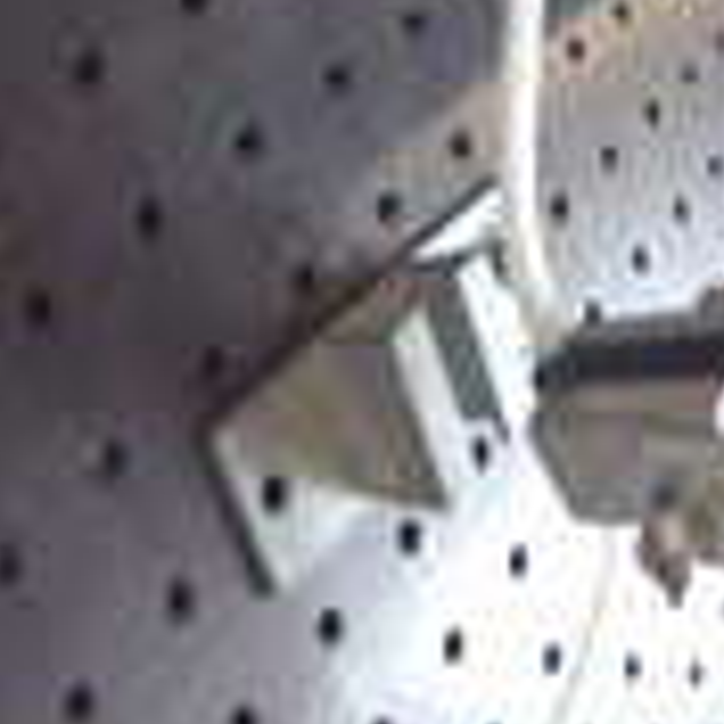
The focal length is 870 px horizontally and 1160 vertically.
1. Answer this for the image: pixel x=481, y=111 closer to the camera than pixel x=4, y=678? Yes or no?
No.
2. need distance pixel x=481, y=111 to pixel x=547, y=637
(in cm)
About 9.9 cm.
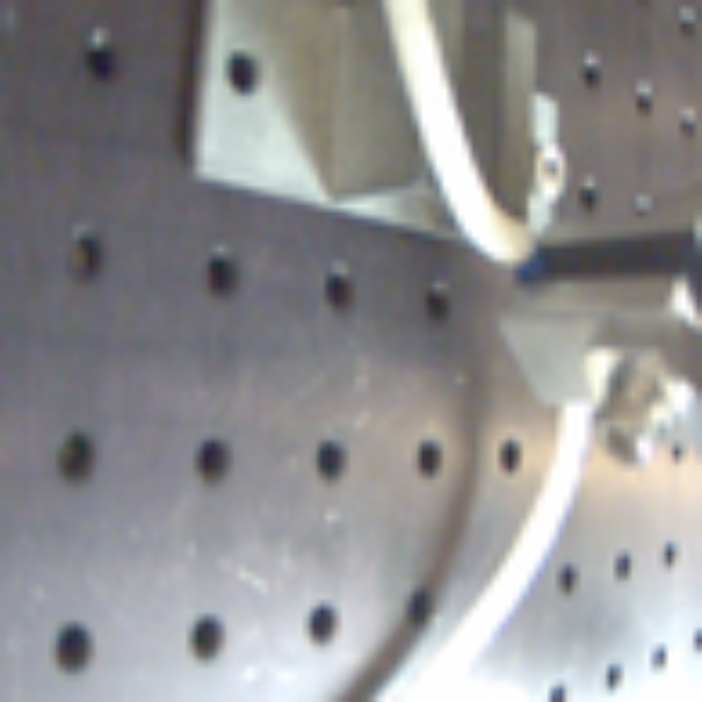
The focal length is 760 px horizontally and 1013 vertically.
3. Answer this for the image: pixel x=387, y=213 closer to the camera than pixel x=148, y=416? Yes or no?
No.
4. need distance pixel x=358, y=336 to pixel x=25, y=445
(in cm)
About 6.3 cm.
